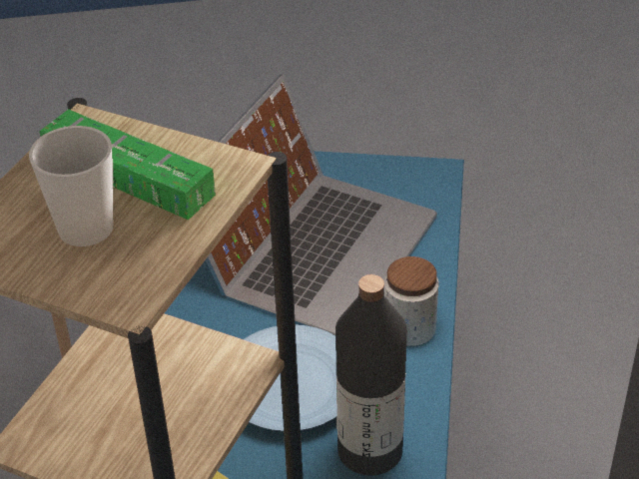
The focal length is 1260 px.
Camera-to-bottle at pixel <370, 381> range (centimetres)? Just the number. 154
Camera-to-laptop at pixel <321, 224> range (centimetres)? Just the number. 202
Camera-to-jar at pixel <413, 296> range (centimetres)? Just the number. 177
